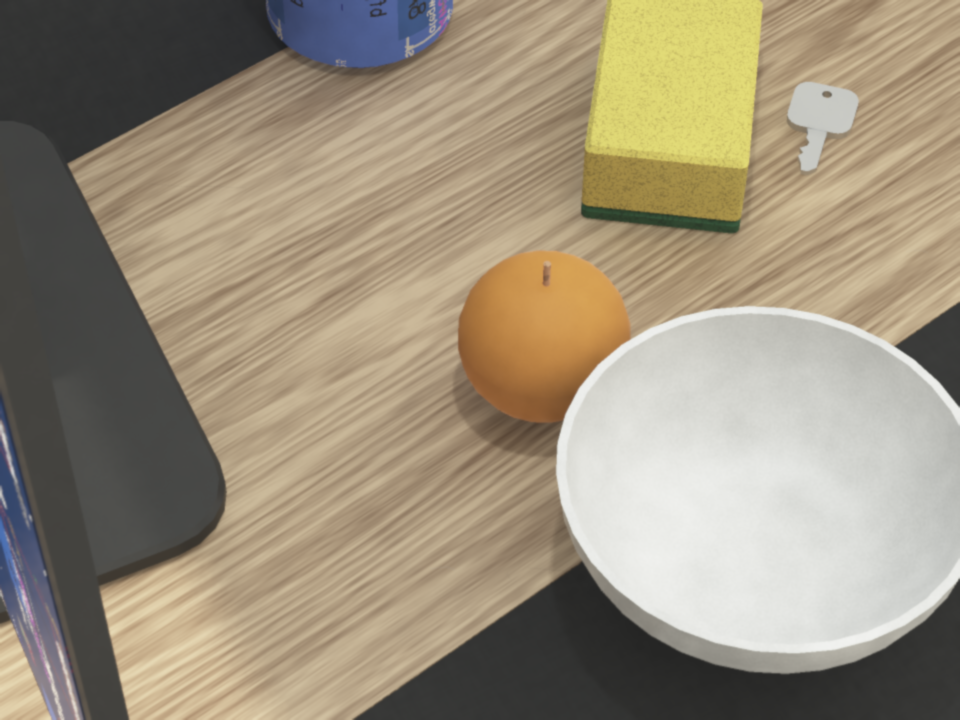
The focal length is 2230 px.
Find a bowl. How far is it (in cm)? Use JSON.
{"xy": [765, 488], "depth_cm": 76.5}
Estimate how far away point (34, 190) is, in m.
0.844
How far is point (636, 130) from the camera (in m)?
0.826
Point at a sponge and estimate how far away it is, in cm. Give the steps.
Position in the image: (672, 113)
Edge pixels: (591, 103), (752, 117)
Size in pixels = √((752 - 591)² + (117 - 103)²) = 162 px
True size ≈ 6.0 cm
Depth = focal length · true size / size in pixels = 2230 · 6.0 / 162 = 82.6 cm
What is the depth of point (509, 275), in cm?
76.0
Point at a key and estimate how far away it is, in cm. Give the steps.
Position in the image: (820, 118)
Edge pixels: (787, 122), (844, 136)
Size in pixels = √((844 - 787)² + (136 - 122)²) = 59 px
True size ≈ 2.3 cm
Depth = focal length · true size / size in pixels = 2230 · 2.3 / 59 = 86.9 cm
